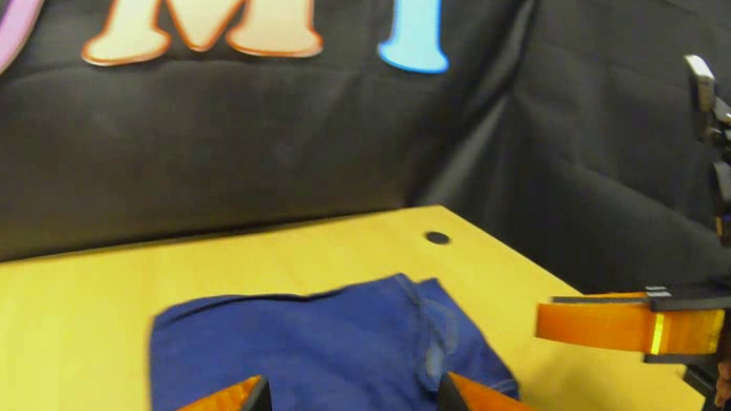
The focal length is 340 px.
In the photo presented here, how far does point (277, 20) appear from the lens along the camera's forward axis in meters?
0.43

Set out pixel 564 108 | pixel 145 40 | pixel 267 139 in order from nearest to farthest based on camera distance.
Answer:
pixel 145 40, pixel 267 139, pixel 564 108

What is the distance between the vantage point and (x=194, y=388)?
0.21 m

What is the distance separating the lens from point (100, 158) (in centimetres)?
35.6

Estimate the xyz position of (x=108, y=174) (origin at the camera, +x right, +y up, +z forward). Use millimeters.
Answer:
(-355, 62, 369)

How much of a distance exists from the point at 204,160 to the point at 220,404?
41.3cm

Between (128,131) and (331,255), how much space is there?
374mm

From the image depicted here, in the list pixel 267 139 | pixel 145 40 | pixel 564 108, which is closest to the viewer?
pixel 145 40

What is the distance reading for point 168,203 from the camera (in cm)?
43.4

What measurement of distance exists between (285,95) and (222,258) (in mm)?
293

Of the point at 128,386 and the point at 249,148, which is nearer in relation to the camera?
the point at 128,386

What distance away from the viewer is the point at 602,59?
2.116 ft

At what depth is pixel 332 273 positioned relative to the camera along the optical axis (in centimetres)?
47.7

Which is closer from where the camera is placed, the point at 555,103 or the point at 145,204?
the point at 145,204

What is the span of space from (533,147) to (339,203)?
0.59 m

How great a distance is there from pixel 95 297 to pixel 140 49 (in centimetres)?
37.8

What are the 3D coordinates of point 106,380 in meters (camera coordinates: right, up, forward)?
(-0.261, -0.187, 0.216)

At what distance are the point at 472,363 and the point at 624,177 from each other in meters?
0.69

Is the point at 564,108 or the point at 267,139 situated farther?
the point at 564,108

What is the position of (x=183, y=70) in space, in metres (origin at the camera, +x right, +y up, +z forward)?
(-0.245, 0.219, 0.381)

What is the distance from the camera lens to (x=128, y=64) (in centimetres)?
33.4

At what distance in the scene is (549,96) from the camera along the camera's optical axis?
0.78m

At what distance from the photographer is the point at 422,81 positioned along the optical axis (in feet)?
2.04
